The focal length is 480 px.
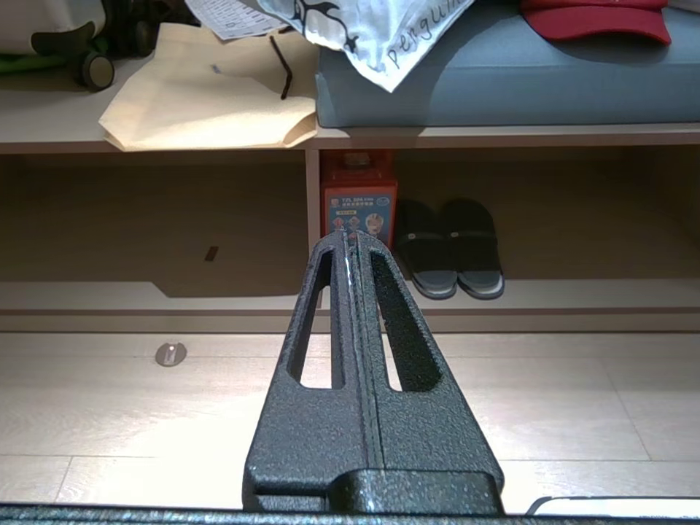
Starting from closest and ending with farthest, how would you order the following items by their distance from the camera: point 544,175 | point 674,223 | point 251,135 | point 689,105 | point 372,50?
point 372,50 → point 251,135 → point 689,105 → point 674,223 → point 544,175

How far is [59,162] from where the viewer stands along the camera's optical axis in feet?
3.845

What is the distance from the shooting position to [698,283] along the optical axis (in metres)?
0.975

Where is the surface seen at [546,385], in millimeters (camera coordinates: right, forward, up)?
(349, 881, -220)

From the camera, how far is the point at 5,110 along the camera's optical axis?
692 mm

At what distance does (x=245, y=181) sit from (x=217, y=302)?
0.386 metres

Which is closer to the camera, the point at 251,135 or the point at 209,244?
the point at 251,135

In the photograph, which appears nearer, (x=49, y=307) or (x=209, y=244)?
(x=49, y=307)

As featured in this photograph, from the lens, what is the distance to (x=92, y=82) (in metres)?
0.726

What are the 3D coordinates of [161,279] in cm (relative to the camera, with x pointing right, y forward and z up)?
(-38.0, 92.8, -3.4)

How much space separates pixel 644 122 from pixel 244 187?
2.631 feet

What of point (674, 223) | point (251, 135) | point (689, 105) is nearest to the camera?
point (251, 135)

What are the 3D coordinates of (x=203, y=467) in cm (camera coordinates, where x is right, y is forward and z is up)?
(-23.5, 73.7, -32.8)

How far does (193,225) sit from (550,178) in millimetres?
855

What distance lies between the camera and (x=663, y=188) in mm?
1142

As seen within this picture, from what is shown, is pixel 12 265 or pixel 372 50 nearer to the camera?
pixel 372 50

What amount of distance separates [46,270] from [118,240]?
0.155m

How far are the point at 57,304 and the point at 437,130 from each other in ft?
2.502

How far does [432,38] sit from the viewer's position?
57.0 cm

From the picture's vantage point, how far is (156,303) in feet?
2.905

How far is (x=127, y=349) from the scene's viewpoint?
2.915 ft

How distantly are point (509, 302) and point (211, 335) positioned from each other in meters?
0.576

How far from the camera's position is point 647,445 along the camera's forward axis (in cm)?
81.0
